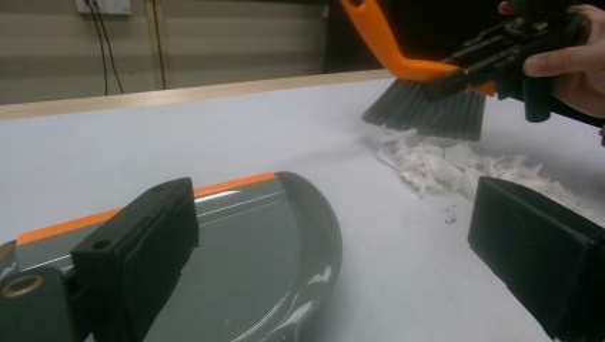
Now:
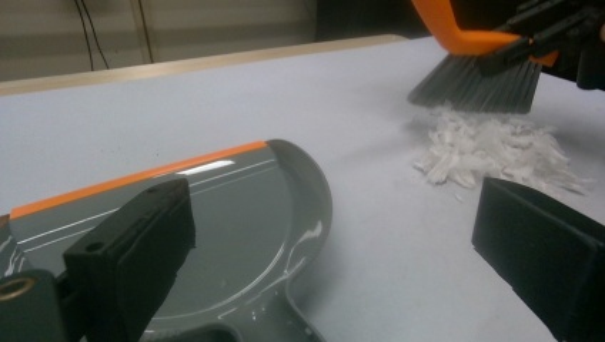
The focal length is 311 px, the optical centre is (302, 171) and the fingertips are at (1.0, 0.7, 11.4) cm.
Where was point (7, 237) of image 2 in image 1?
[11, 263]
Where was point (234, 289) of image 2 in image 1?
[239, 330]
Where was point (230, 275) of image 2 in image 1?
[234, 314]
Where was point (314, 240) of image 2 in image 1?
[323, 283]
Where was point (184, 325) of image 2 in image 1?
out of view
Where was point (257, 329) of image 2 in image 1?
out of view
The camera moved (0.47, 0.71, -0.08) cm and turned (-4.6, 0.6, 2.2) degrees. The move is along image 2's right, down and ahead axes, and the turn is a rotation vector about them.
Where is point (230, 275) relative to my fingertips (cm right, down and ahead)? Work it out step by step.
Same point in image 1: (234, 314)
Lens distortion: small, but the point shifts too little to triangulate reliably
Depth by eye ≈ 17.3 cm
Right of the camera = (x − centre x) × depth / focal length = (230 − 302) × 17.3 / 311 = -4.0 cm
Down from the camera = (y − centre y) × depth / focal length = (275 − 171) × 17.3 / 311 = 5.8 cm
From the fingertips = (right, down, depth) − fingertips = (-4.0, 5.8, 17.3) − (1.0, 0.7, 11.4) = (-5.0, 5.1, 5.9) cm
Would the fingertips close on that exact spot? no
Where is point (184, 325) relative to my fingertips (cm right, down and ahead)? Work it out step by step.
Same point in image 1: out of view, so can't triangulate
Depth by eye ≈ 15.0 cm
Right of the camera = (x − centre x) × depth / focal length = (184 − 302) × 15.0 / 311 = -5.7 cm
Down from the camera = (y − centre y) × depth / focal length = (325 − 171) × 15.0 / 311 = 7.4 cm
From the fingertips = (right, down, depth) − fingertips = (-5.7, 7.4, 15.0) − (1.0, 0.7, 11.4) = (-6.7, 6.7, 3.6) cm
Would the fingertips close on that exact spot? no
